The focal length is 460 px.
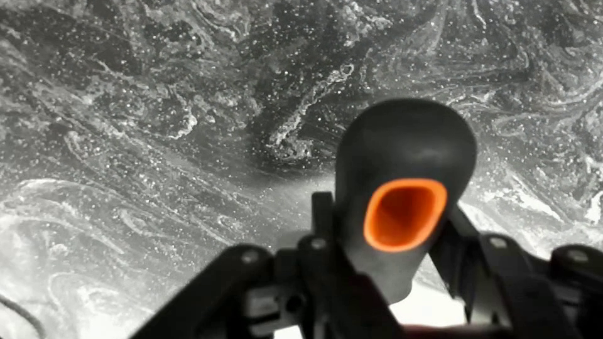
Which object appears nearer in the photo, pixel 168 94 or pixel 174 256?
pixel 168 94

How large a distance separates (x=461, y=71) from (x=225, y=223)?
25.1cm

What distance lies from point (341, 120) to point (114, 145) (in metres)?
0.194

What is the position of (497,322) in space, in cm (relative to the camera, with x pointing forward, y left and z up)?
(10.1, -4.3, -3.3)

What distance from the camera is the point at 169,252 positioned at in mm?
463

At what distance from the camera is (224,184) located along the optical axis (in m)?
0.419

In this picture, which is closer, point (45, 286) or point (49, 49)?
point (49, 49)

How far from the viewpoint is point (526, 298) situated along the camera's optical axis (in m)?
0.096

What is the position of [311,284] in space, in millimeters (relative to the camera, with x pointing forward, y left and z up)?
(105, -2, -26)

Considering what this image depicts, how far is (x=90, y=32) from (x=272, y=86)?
140 mm

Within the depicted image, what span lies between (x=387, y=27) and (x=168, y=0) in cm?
16.0

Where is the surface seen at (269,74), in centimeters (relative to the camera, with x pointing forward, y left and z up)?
(36.3, 2.5, 7.5)

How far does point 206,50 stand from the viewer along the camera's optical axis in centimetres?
34.9

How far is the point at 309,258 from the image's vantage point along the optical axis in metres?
0.118

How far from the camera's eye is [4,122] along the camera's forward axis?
0.374 m

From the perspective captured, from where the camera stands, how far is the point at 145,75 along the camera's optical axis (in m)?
0.357

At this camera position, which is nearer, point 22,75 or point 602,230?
point 22,75

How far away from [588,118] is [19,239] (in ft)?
1.748

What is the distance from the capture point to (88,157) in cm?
39.6

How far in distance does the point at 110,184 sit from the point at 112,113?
7.3 cm

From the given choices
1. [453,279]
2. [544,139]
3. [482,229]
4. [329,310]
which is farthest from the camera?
[482,229]

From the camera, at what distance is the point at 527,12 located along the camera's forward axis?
0.345m

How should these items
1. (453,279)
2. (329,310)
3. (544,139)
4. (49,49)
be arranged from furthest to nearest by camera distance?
(544,139) > (49,49) > (453,279) > (329,310)
